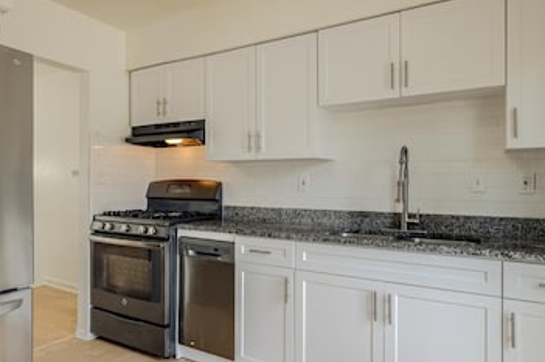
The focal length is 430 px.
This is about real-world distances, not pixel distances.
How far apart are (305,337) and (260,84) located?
175 cm

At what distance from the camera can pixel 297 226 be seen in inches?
125

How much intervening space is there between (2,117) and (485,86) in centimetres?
239

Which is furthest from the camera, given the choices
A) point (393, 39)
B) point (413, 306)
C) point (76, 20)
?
point (76, 20)

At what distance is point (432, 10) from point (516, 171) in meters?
1.03

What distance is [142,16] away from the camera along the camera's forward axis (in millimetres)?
3441

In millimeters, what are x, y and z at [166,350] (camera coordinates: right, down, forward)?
(-767, 1216, 2944)

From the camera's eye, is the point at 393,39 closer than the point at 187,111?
Yes

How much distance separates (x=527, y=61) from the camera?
2.33m

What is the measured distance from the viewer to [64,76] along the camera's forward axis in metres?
4.74

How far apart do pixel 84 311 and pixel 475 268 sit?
9.29 feet

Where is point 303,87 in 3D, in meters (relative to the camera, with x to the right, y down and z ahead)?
(0.19, -0.63, 2.95)

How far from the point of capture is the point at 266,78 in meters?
3.09

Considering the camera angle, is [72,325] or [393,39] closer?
[393,39]

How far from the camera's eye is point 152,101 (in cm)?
361

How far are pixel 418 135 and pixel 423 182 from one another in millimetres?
301

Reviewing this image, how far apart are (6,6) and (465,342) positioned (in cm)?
307

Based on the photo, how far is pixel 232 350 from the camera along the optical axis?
2751mm

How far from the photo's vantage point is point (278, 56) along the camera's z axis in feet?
9.96

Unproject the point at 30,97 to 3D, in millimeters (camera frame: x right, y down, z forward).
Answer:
(-1145, -395, 1880)

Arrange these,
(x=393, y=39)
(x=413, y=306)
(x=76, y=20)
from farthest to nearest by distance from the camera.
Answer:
(x=76, y=20)
(x=393, y=39)
(x=413, y=306)

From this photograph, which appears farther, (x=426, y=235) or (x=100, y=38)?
(x=100, y=38)

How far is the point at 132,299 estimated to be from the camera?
3062mm
